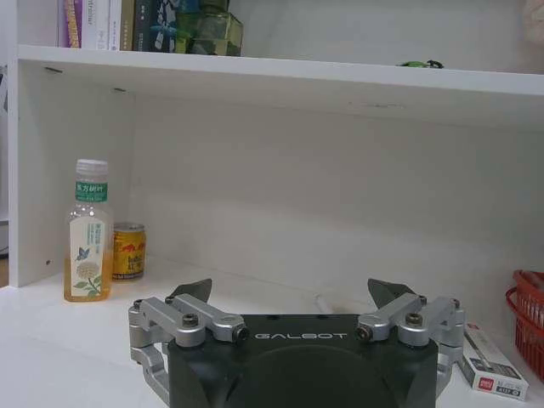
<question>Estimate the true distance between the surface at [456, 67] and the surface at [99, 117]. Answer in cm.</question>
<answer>60.1 cm.</answer>
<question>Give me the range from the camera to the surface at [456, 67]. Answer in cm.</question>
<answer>51.6 cm.</answer>
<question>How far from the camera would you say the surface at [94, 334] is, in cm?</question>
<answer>40.9 cm.</answer>
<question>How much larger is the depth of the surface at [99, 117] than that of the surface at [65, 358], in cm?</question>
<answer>23.3 cm.</answer>
